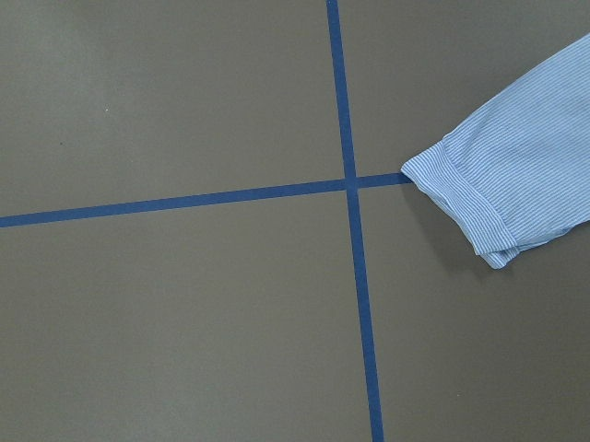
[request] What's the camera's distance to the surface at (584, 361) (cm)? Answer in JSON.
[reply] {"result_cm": 34.7}
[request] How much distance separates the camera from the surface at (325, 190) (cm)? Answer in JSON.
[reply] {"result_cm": 37.5}
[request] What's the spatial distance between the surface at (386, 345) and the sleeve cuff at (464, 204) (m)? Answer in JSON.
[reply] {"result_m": 0.134}
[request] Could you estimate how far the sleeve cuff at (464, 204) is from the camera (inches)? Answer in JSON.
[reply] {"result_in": 13.6}
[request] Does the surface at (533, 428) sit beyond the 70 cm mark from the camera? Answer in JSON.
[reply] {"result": false}
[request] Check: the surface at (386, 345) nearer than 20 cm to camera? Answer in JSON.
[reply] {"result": false}
